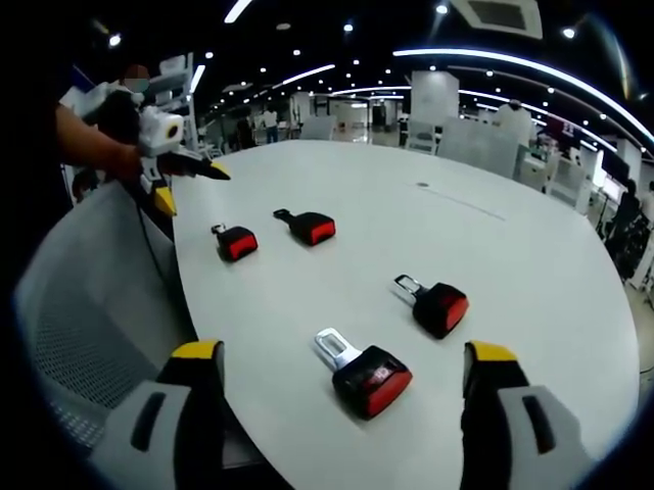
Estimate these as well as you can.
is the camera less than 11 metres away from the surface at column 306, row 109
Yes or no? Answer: Yes
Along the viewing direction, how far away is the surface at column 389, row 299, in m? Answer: Approximately 0.233 metres
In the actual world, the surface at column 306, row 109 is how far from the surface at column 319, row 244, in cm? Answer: Approximately 660.7 centimetres
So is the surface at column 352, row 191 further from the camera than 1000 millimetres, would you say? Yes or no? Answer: No
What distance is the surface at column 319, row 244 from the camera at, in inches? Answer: Approximately 13.0 inches
